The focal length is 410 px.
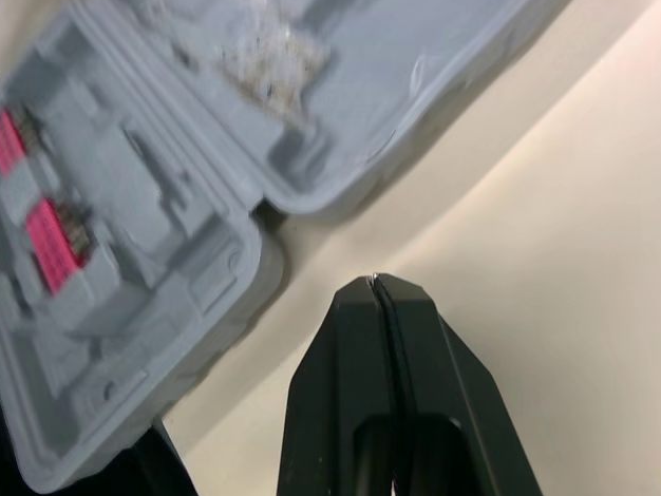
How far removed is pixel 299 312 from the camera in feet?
0.42

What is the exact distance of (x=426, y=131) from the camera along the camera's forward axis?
0.415 feet

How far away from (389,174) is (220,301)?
0.06m

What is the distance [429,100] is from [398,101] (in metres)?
0.01

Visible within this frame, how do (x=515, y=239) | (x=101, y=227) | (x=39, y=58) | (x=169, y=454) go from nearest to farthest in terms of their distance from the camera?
(x=515, y=239) → (x=169, y=454) → (x=101, y=227) → (x=39, y=58)

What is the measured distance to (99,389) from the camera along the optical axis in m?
0.14

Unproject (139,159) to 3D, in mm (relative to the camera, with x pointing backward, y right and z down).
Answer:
(-162, -73, -34)

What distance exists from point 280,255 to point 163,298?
0.05 metres

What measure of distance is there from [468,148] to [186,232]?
9.5 centimetres

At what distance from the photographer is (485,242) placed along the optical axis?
0.372ft

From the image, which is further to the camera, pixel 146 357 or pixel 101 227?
pixel 101 227

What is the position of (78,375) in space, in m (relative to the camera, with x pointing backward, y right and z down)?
(-0.146, -0.088, 0.044)

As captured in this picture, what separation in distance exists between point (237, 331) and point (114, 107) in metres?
0.12

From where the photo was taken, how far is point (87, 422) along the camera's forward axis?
142 millimetres

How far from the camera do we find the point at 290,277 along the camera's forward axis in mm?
136

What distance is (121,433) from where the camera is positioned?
5.19 inches

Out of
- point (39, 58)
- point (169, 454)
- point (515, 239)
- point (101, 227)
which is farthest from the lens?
point (39, 58)

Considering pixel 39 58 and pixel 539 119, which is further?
pixel 39 58

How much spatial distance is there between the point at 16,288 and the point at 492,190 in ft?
0.62

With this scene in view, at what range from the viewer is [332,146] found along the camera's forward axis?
134mm

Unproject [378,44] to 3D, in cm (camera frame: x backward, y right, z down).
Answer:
(-13.9, 1.6, -6.8)

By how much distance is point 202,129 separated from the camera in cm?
15.1

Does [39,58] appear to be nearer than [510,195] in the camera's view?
No
